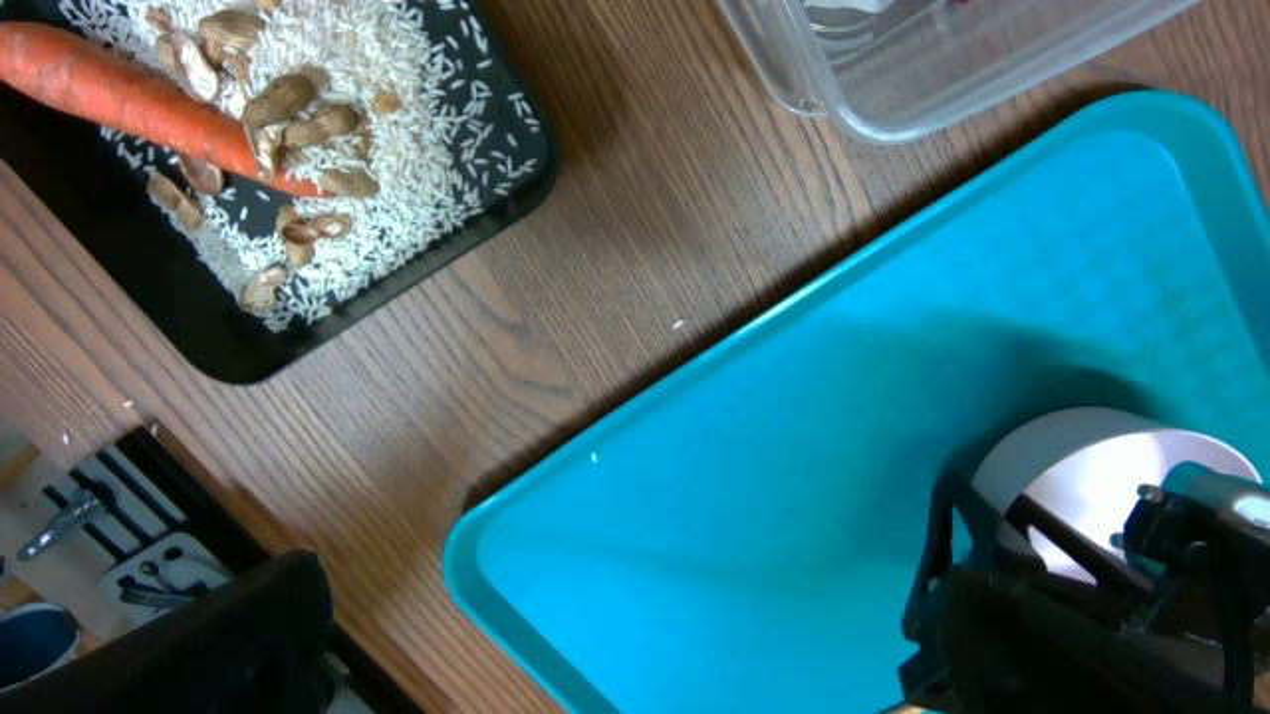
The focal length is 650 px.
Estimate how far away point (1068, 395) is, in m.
0.313
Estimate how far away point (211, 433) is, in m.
0.331
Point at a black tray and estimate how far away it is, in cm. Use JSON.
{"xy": [54, 149], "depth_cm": 27.3}
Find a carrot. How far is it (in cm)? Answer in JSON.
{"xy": [68, 72], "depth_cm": 24.5}
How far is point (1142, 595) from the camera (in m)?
0.222
